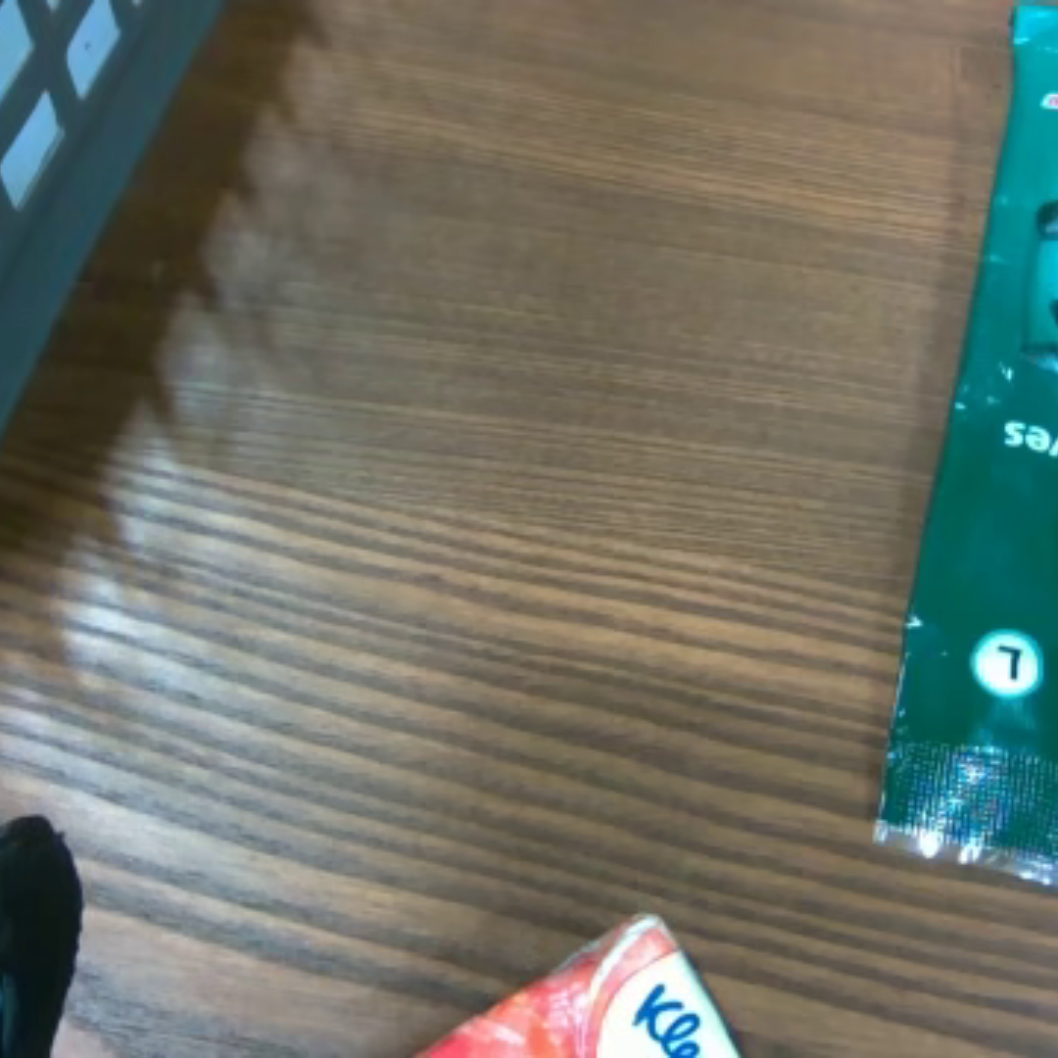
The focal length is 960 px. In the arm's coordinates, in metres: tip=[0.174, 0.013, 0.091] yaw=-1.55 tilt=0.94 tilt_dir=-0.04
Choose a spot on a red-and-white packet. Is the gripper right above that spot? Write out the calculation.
Red-and-white packet: pixel (624, 1003)
Where the gripper would land: (563, 951)
Offset right in the picture ≈ 0.011 m
Offset up in the picture ≈ -0.009 m
Picture right, in the arm's axes = (cos(yaw), sin(yaw)) = (cos(-1.55), sin(-1.55)) = (0.021, -1.000)
Picture up, in the arm's axes = (-sin(yaw), cos(yaw)) = (1.000, 0.021)
Move = offset right × picture right + offset up × picture up = 0.011 × (0.021, -1.000) + (-0.009) × (1.000, 0.021) = (-0.009, -0.011) m
Goal = tip + move = (0.174, 0.013) + (-0.009, -0.011) = (0.165, 0.002) m
Length of the move = √((-0.009)² + (-0.011)²) = 0.014 m
Lined up (within 0.02 m)? 0.014 < 0.02, so yes
